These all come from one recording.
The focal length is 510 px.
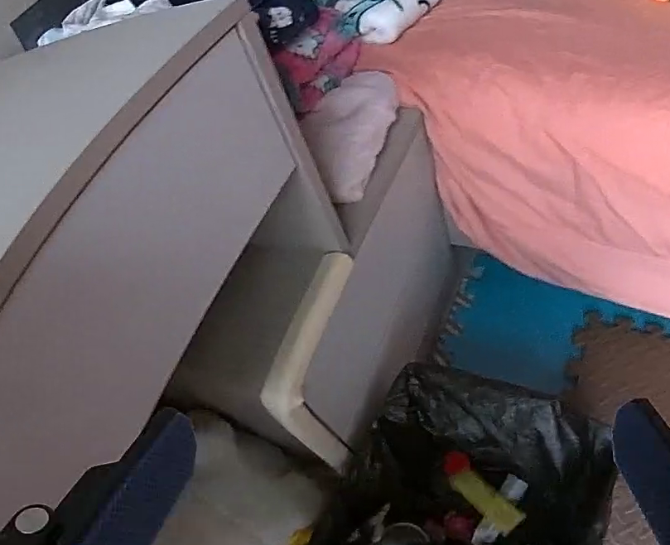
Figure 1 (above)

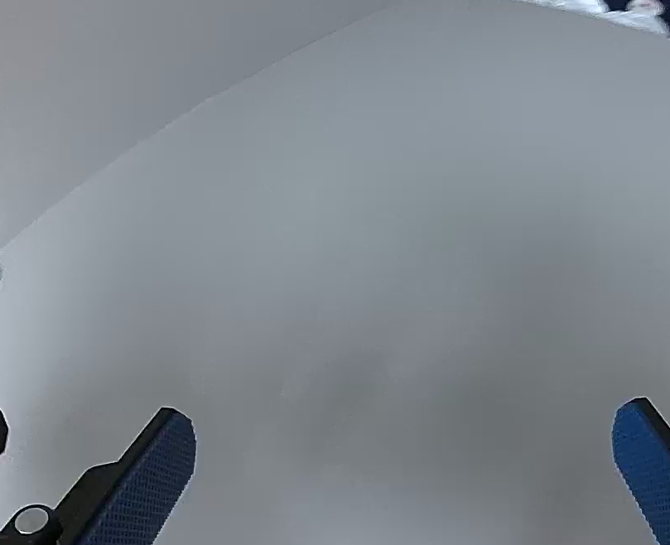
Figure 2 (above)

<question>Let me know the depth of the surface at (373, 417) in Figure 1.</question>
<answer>Its depth is about 29.2 in.</answer>
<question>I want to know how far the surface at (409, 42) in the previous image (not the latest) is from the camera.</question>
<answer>About 29.1 in.</answer>
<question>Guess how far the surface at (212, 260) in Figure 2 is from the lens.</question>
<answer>The camera is 11.5 in from the surface at (212, 260) in Figure 2.</answer>
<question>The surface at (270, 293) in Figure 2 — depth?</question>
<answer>The camera is 10.3 in from the surface at (270, 293) in Figure 2.</answer>
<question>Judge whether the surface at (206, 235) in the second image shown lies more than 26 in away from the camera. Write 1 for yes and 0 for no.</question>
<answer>0</answer>
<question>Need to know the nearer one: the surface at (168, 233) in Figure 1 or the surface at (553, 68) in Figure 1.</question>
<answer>That would be the surface at (168, 233) in Figure 1.</answer>
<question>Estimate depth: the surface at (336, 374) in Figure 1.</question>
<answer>It's 23.8 in away.</answer>
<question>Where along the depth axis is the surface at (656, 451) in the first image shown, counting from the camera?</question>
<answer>Approximately 3.2 in.</answer>
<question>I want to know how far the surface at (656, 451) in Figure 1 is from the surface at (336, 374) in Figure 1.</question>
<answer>roughly 21.0 in</answer>
